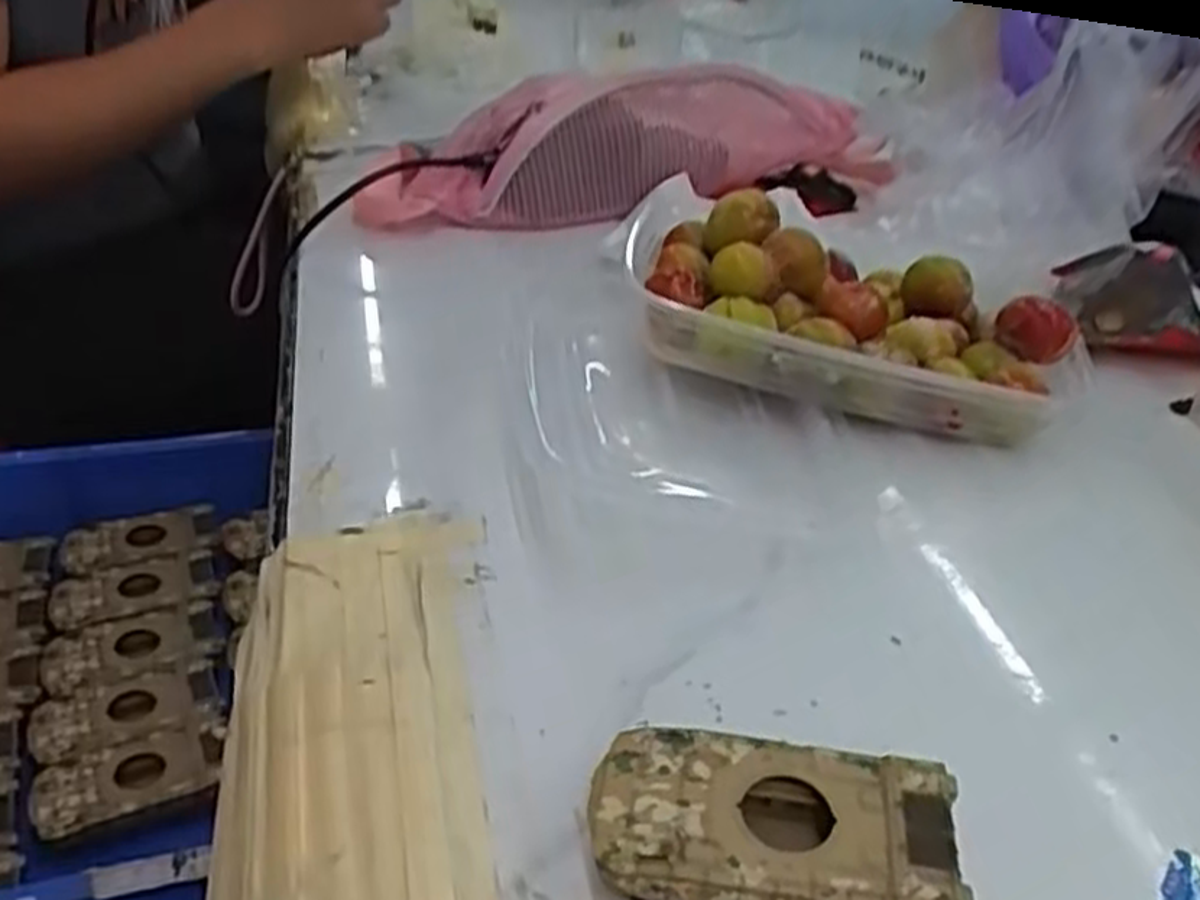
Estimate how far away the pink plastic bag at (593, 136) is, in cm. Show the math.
Opposite edges: (355, 210), (881, 143)
Real span ≈ 33.7 cm
Span in the image = sqrt((881 - 355)^2 + (210 - 143)^2) = 530 px
Focal length ≈ 1100 px
Depth = focal length * real span / span in the image = 1100 * 33.7 / 530 = 69.9 cm
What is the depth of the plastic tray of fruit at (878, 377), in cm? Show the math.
Opposite edges: (625, 249), (1086, 386)
Real span ≈ 22.8 cm
Span in the image = sqrt((1086 - 625)^2 + (386 - 249)^2) = 481 px
Depth = focal length * real span / span in the image = 1100 * 22.8 / 481 = 52.1 cm
